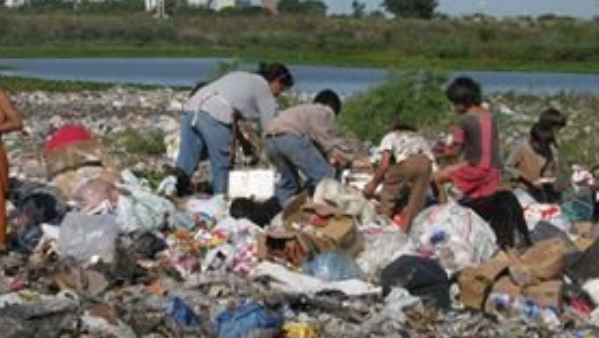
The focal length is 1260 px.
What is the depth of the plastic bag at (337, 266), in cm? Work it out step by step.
Edge pixels: (302, 269), (360, 269)
True size ≈ 36.3 cm
Apparent size = 360 - 302 = 58 px
Depth = focal length * true size / apparent size = 1260 * 36.3 / 58 = 788.6 cm
